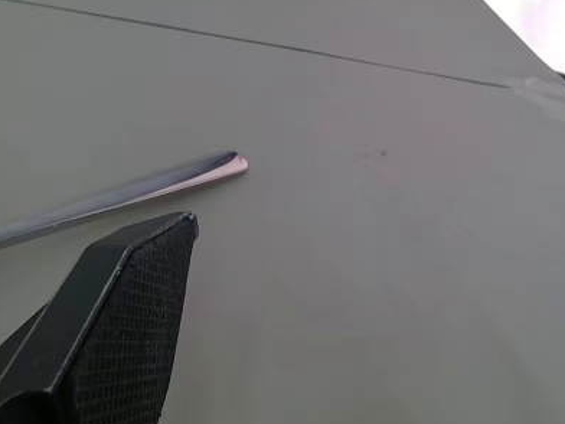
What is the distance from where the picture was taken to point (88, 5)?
0.289m

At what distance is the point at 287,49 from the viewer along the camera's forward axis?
0.317 meters

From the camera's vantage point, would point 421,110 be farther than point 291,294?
Yes

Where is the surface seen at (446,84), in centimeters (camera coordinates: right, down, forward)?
(10.3, -8.0, 35.1)

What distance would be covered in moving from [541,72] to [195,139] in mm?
314

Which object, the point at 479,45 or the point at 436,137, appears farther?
the point at 479,45

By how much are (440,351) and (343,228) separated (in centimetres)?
5.9

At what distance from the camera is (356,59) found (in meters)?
0.337

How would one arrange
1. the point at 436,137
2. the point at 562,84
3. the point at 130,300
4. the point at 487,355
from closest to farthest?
the point at 130,300
the point at 487,355
the point at 436,137
the point at 562,84

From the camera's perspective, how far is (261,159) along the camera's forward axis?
229 mm

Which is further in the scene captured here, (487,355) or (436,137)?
(436,137)

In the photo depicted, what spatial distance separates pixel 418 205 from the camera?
234 millimetres

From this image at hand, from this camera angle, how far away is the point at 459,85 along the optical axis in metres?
0.354

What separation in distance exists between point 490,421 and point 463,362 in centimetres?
2.3

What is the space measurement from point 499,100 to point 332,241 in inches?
8.42

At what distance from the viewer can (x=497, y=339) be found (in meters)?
0.176

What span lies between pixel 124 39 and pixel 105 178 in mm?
109

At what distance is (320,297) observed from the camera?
0.174 meters

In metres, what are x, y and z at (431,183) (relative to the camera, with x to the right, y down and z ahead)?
(0.067, -0.013, 0.252)

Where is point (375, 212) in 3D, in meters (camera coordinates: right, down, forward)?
(0.036, 0.000, 0.222)

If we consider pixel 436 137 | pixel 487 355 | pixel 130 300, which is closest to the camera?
pixel 130 300

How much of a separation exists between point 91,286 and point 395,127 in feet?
0.770

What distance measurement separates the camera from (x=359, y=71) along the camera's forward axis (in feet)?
1.066
